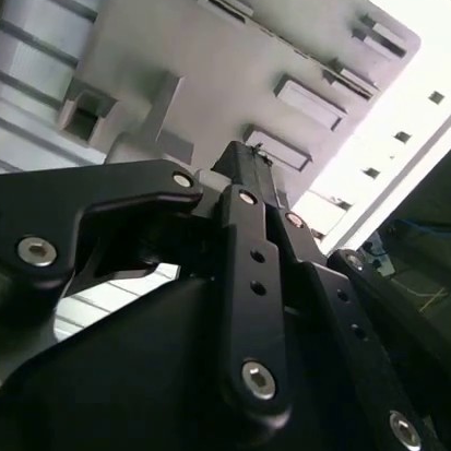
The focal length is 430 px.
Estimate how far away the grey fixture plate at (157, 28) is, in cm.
33.0
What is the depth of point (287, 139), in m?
0.36
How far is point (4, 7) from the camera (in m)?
0.32
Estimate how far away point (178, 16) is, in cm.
31.3
